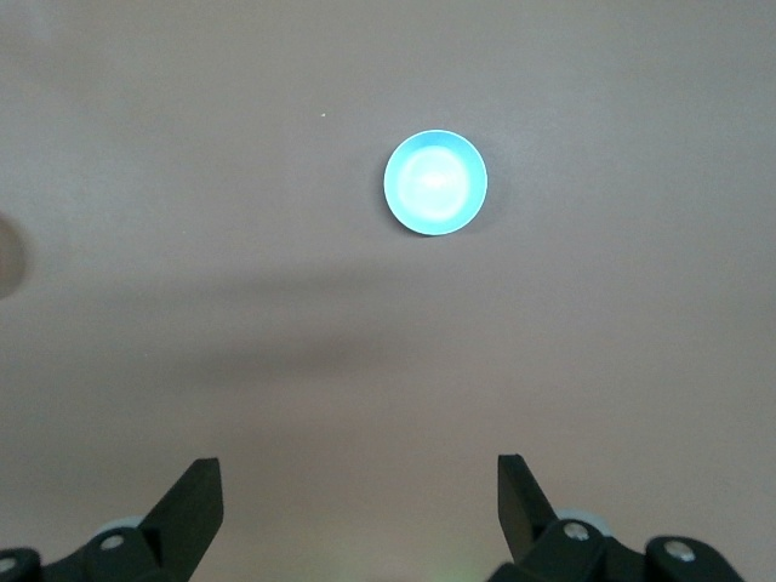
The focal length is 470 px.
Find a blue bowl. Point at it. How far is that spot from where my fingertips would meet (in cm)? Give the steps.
Where the fingertips would meet: at (360, 463), depth ≈ 16.4 cm
Blue bowl: at (438, 182), depth ≈ 58.4 cm
Ahead = object depth - fingertip depth = 58.4 - 16.4 = 42.0 cm
Right of the fingertips ≈ 7.0 cm
Down from the fingertips ≈ -19.7 cm
Total distance = sqrt(ahead^2 + right^2 + down^2) = sqrt(42.0^2 + 7.0^2 + (-19.7)^2) = 46.9 cm
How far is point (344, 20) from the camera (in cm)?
55.8
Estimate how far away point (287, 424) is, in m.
0.653
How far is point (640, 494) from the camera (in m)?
0.657
